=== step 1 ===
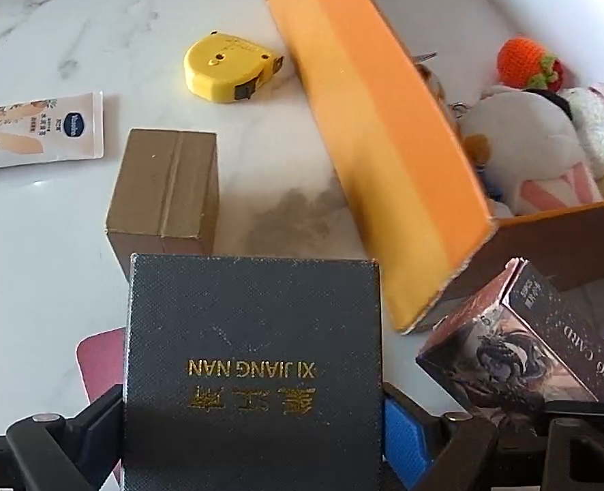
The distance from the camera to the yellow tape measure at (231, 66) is 312 mm.
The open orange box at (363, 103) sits 237 mm from the camera.
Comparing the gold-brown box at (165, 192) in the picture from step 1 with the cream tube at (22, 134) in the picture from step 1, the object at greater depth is the cream tube.
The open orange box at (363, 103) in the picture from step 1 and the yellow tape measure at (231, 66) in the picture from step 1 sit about 116 mm from each other.
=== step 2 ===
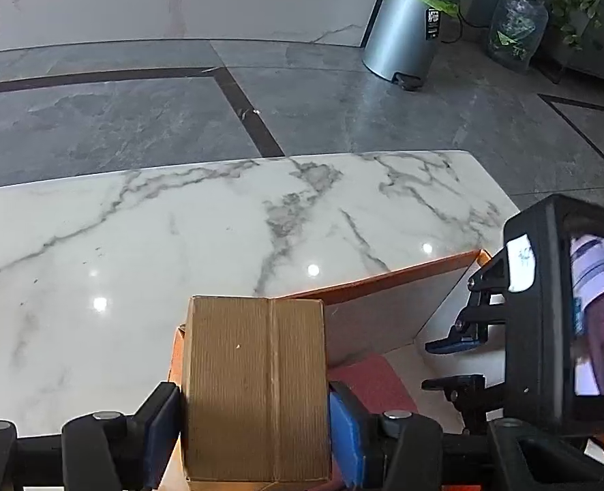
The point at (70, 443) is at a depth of 82 mm.
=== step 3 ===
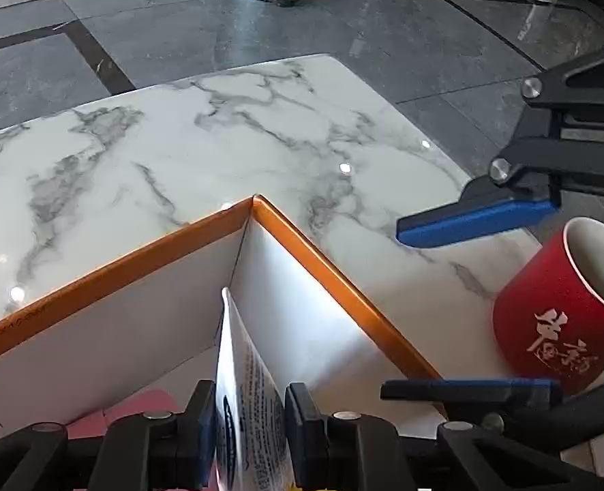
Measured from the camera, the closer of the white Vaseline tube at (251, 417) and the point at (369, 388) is the white Vaseline tube at (251, 417).
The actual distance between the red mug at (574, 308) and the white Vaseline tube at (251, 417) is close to 228 mm.
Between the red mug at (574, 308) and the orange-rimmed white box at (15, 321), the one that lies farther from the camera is the red mug.
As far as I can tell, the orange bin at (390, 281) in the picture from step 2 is 297 mm from the camera.
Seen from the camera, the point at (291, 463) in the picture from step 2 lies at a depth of 129 mm.
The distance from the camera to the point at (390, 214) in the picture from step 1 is 236 mm.
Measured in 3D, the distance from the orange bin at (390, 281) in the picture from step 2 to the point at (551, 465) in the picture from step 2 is 219 mm.
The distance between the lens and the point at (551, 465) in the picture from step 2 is 79 mm.
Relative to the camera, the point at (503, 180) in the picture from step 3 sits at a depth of 139 mm.
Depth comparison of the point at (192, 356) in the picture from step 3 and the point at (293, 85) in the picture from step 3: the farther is the point at (293, 85) in the picture from step 3.
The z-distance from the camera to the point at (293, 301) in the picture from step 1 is 138 mm.
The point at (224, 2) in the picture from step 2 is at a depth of 1525 mm.
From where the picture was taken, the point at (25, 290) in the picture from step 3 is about 264 mm away.
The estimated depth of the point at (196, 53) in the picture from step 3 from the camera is 1230 mm.
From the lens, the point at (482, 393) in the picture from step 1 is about 160 mm away.
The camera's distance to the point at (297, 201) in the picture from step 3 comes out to 367 mm.
